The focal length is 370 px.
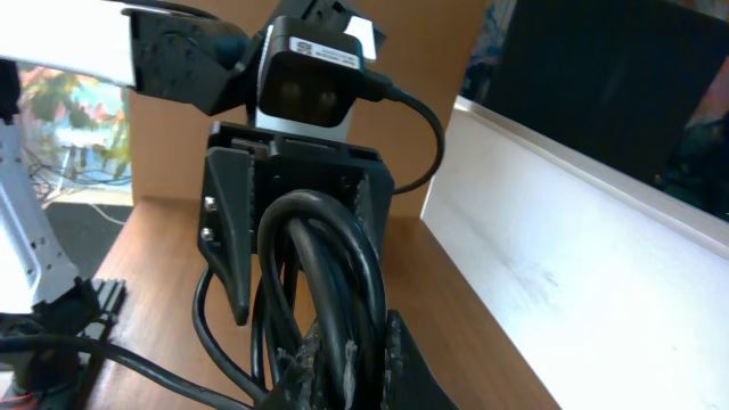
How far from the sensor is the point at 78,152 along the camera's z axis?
2.319m

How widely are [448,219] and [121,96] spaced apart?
218.7cm

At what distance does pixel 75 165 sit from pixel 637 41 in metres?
2.940

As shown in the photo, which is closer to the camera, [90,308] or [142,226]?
[90,308]

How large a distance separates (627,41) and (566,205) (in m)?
0.731

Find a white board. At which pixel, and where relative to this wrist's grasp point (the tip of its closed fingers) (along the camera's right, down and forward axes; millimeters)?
(570, 228), offset (376, 10, 568)

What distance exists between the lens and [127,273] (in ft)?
2.295

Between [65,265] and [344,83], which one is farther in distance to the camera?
[65,265]

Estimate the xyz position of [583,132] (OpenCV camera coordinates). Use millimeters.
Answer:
(700, -222, 1157)

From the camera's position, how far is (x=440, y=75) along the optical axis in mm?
1000

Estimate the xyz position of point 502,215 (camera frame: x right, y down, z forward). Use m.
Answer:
(0.320, 0.029, 0.838)

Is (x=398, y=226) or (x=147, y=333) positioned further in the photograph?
(x=398, y=226)

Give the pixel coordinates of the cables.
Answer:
(332, 261)

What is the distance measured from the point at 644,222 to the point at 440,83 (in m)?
0.622

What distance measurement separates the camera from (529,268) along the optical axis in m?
0.749

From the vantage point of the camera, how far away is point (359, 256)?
87mm

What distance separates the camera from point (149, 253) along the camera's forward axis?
76.2cm

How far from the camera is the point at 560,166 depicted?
695 millimetres

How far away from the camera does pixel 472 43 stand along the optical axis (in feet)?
3.220
